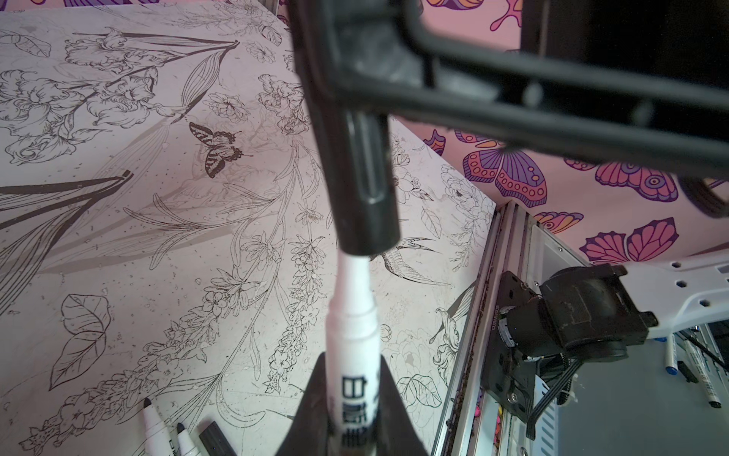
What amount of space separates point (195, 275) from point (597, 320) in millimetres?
411

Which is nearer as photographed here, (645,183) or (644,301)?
(644,301)

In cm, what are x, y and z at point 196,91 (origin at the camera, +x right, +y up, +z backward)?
(-22.8, 18.3, -38.2)

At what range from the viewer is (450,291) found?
0.38 metres

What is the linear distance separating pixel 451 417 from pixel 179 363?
0.945ft

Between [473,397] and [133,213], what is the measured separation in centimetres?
42.7

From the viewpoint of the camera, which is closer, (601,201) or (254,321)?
(254,321)

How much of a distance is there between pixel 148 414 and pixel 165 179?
21.8 cm

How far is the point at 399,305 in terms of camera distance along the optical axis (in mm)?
335

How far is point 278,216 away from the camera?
0.33 m

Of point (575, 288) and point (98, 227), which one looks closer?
point (98, 227)

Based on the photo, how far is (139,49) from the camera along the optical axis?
0.38 meters

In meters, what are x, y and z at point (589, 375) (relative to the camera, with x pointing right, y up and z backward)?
(0.372, -0.221, -0.397)

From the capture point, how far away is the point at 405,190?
458mm

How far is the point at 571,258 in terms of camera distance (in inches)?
21.64

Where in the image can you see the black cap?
[369,198]

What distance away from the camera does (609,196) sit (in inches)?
19.08

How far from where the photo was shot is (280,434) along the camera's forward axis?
22.3 cm
